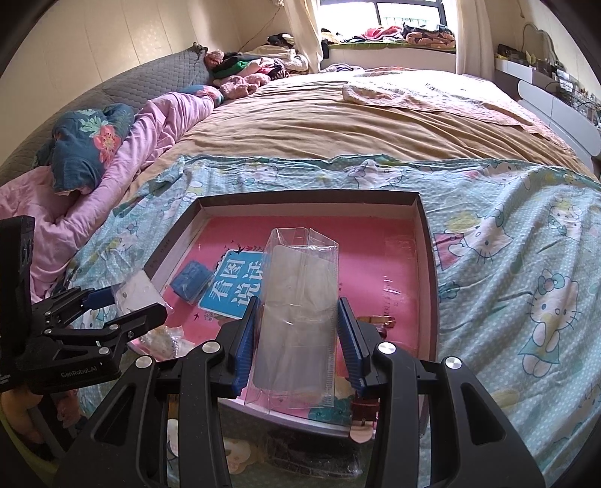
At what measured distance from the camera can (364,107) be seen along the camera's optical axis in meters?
0.534

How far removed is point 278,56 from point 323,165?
6.782 feet

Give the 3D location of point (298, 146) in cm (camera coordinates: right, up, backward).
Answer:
(0.1, 20.9, -45.0)

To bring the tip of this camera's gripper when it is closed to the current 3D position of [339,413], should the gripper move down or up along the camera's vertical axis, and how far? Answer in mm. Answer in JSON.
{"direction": "down", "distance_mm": 84}

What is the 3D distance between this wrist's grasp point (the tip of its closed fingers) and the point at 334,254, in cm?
3.8

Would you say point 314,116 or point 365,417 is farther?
point 314,116

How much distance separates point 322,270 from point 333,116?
556mm

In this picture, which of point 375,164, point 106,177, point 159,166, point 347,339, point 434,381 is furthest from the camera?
point 159,166

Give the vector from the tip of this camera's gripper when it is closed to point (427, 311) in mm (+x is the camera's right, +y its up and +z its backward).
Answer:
(99, -13, -25)

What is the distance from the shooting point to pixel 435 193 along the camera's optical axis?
25.6cm

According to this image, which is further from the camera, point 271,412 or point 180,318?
point 180,318

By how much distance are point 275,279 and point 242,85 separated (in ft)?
4.845

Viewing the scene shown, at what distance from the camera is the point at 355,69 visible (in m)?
1.754

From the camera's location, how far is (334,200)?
0.261 metres

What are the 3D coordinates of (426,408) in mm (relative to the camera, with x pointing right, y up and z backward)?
(80, -101, -101)

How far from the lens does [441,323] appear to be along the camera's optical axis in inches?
6.28

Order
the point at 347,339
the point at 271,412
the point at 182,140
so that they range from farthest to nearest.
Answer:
the point at 182,140 → the point at 271,412 → the point at 347,339

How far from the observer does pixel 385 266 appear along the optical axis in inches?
8.33

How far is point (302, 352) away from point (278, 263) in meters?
0.046

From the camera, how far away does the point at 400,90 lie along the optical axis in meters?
0.595

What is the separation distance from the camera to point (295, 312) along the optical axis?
105mm

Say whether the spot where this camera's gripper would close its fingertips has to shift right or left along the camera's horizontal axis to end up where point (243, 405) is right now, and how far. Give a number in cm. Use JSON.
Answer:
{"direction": "left", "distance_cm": 3.8}

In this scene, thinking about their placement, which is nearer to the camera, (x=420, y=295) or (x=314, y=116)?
(x=420, y=295)

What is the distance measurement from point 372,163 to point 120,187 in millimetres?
708

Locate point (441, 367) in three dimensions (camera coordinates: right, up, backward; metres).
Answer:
(0.051, -0.043, -0.062)

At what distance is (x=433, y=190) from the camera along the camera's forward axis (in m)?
0.260

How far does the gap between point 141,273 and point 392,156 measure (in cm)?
39.5
